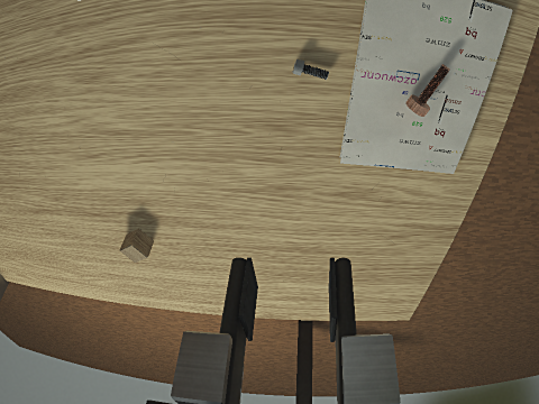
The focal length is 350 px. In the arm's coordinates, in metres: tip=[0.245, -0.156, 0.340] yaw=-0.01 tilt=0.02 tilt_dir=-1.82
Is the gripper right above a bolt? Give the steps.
Bolt: at (309, 70)
Spot straight below the gripper: (305, 53)
Gap right in the image ≈ 0.003 m
Gap up in the image ≈ -0.013 m
Image right, in the arm's axes = (cos(yaw), sin(yaw)) = (cos(-0.01), sin(-0.01)) = (1.000, -0.010)
Image up, in the arm's axes = (-sin(yaw), cos(yaw)) = (0.010, 1.000)
Move = gap right * image right + gap up * image up = 0.003 * (1.000, -0.010) + (-0.013) * (0.010, 1.000) = (0.003, -0.013) m
Goal = tip + move = (0.245, -0.156) + (0.003, -0.013) = (0.248, -0.169) m
Distance to move = sqrt(0.003^2 + (-0.013)^2) = 0.013 m
Lined up (within 0.02 m)? 0.013 < 0.02, so yes
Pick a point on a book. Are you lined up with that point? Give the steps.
Book: at (408, 67)
Spot straight below the gripper: (305, 53)
Gap right in the image ≈ 0.100 m
Gap up in the image ≈ -0.008 m
Image right, in the arm's axes = (cos(yaw), sin(yaw)) = (cos(-0.01), sin(-0.01)) = (1.000, -0.010)
Image up, in the arm's axes = (-sin(yaw), cos(yaw)) = (0.010, 1.000)
Move = gap right * image right + gap up * image up = 0.100 * (1.000, -0.010) + (-0.008) * (0.010, 1.000) = (0.100, -0.009) m
Goal = tip + move = (0.245, -0.156) + (0.100, -0.009) = (0.345, -0.165) m
Distance to move = sqrt(0.100^2 + (-0.009)^2) = 0.100 m
Lined up (within 0.02 m)? 0.100 >= 0.02, so no
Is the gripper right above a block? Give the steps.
Block: at (136, 246)
Spot straight below the gripper: (305, 53)
Gap right in the image ≈ -0.263 m
Gap up in the image ≈ -0.263 m
Image right, in the arm's axes = (cos(yaw), sin(yaw)) = (cos(-0.01), sin(-0.01)) = (1.000, -0.010)
Image up, in the arm's axes = (-sin(yaw), cos(yaw)) = (0.010, 1.000)
Move = gap right * image right + gap up * image up = -0.263 * (1.000, -0.010) + (-0.263) * (0.010, 1.000) = (-0.266, -0.260) m
Goal = tip + move = (0.245, -0.156) + (-0.266, -0.260) = (-0.021, -0.416) m
Distance to move = sqrt((-0.266)^2 + (-0.260)^2) = 0.372 m
Lined up (within 0.02 m)? 0.372 >= 0.02, so no
